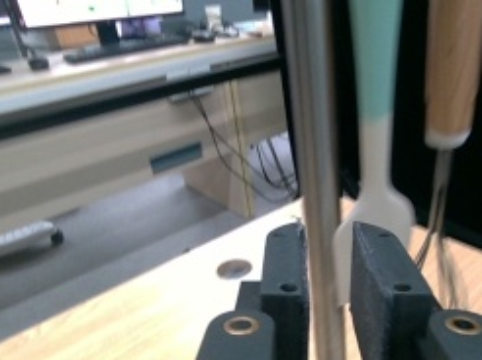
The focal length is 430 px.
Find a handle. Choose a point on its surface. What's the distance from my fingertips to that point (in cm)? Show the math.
Where the fingertips would meet: pixel (320, 263), depth ≈ 11.4 cm
Handle: pixel (453, 116), depth ≈ 15.9 cm
Ahead = object depth - fingertip depth = 15.9 - 11.4 = 4.5 cm
Right of the fingertips ≈ 5.4 cm
Down from the fingertips ≈ -5.2 cm
Distance = √(ahead² + right² + down²) = √(4.5² + 5.4² + (-5.2)²) = 8.7 cm
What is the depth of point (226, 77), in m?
1.282
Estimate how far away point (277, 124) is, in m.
1.771
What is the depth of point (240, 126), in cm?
165.9
